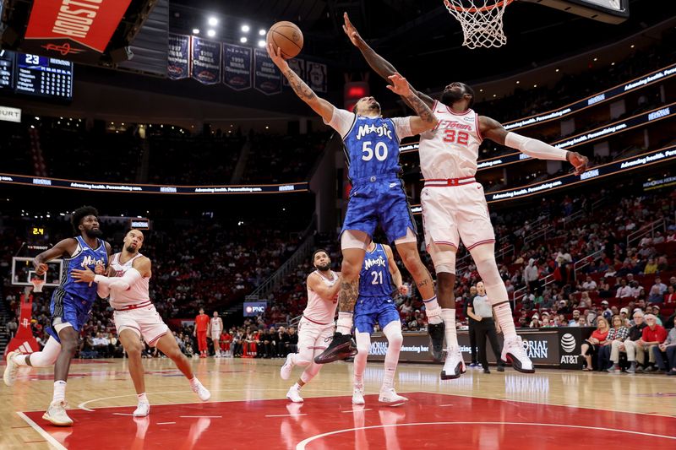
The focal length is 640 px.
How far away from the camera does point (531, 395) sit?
8.39 meters

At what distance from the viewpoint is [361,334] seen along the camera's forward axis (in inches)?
292

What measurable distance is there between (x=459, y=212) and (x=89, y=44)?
11661 millimetres

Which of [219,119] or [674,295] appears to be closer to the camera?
[674,295]

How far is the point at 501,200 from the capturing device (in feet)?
102

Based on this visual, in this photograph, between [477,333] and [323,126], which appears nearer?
[477,333]

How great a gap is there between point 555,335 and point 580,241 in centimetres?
964

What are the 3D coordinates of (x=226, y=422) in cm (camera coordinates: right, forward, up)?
(-106, 605, -186)

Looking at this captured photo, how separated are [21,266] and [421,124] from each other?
1203 inches

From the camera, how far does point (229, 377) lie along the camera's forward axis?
41.6 feet

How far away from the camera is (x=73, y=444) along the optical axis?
16.0ft

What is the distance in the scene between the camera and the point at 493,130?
5.69 m

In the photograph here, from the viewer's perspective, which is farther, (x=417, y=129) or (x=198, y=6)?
(x=198, y=6)

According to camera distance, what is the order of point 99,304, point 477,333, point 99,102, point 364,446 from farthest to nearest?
point 99,102 > point 99,304 > point 477,333 > point 364,446

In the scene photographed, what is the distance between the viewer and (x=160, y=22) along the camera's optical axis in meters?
17.8

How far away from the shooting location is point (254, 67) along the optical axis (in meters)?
30.8

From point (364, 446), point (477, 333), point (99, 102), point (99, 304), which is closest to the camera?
point (364, 446)

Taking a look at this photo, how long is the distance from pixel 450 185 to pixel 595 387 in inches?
232

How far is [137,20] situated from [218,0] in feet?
66.9

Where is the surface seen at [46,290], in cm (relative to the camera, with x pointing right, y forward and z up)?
(-1440, 3166, -325)

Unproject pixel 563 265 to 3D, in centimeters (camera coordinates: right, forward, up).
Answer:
(724, 2062, -130)

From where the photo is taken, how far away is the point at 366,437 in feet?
16.5

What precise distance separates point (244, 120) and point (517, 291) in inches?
1020
